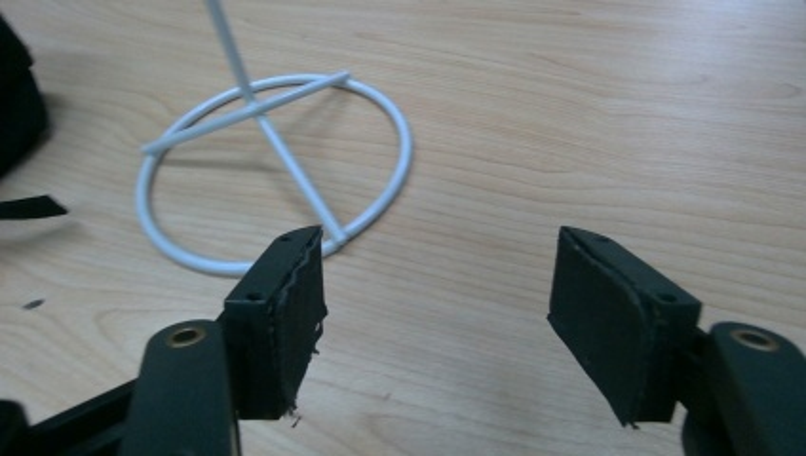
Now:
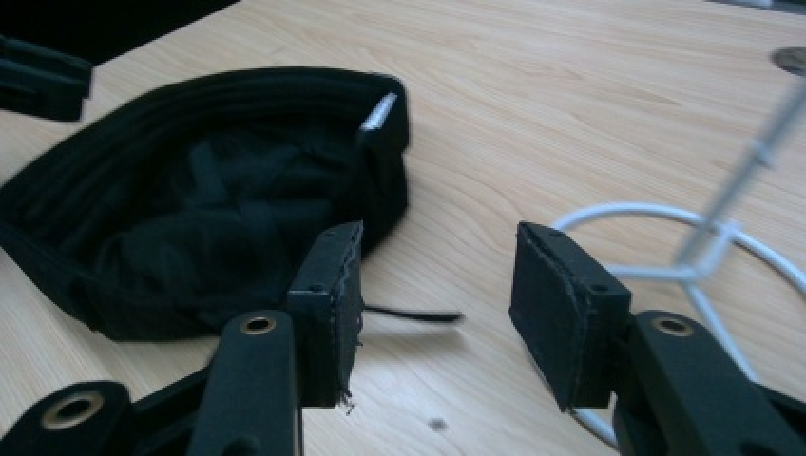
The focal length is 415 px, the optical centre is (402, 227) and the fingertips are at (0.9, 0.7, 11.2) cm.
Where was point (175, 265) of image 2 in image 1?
out of view
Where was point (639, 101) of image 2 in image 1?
out of view
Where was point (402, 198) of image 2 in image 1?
[39, 122]
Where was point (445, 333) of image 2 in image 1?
[63, 226]
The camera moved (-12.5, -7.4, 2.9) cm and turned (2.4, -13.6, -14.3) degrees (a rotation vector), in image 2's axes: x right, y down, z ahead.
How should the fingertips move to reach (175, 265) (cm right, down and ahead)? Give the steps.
In image 1: out of view, so can't triangulate
Depth ≈ 20.3 cm
Right of the camera = (x - centre x) × depth / focal length = (175 - 402) × 20.3 / 415 = -11.1 cm
Down from the camera = (y - centre y) × depth / focal length = (265 - 227) × 20.3 / 415 = 1.9 cm
From the fingertips = (right, down, depth) - fingertips = (-11.1, 1.9, 20.3) - (0.9, 0.7, 11.2) = (-12.0, 1.2, 9.1) cm
Between the fingers? no
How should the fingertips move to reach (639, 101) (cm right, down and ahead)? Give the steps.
In image 1: out of view, so can't triangulate
Depth ≈ 29.9 cm
Right of the camera ≈ 17.3 cm
Down from the camera ≈ -9.2 cm
From the fingertips = (right, down, depth) - fingertips = (17.3, -9.2, 29.9) - (0.9, 0.7, 11.2) = (16.4, -9.9, 18.7) cm
Between the fingers? no
